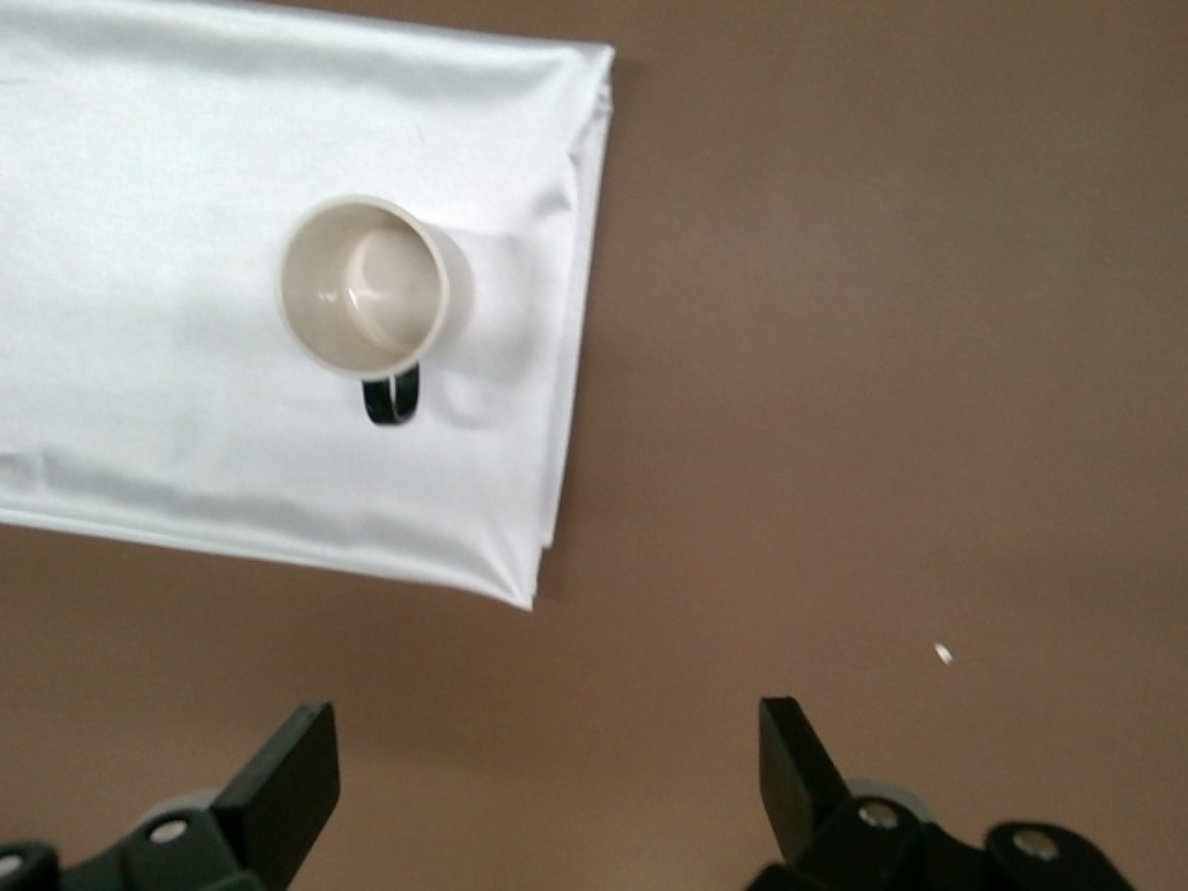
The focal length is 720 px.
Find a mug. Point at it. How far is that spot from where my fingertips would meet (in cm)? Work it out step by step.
Where the fingertips would meet: at (550, 710), depth ≈ 16.4 cm
Mug: at (364, 277), depth ≈ 45.8 cm
Forward = object depth − fingertip depth = 45.8 − 16.4 = 29.4 cm
Right of the fingertips ≈ -13.8 cm
Down from the fingertips ≈ -16.9 cm
Distance = √(forward² + right² + down²) = √(29.4² + (-13.8)² + (-16.9)²) = 36.6 cm
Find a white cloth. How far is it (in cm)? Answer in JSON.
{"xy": [175, 130], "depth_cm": 44.7}
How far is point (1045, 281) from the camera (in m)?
0.44
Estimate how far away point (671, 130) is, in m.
0.43
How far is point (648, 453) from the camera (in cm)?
47.5
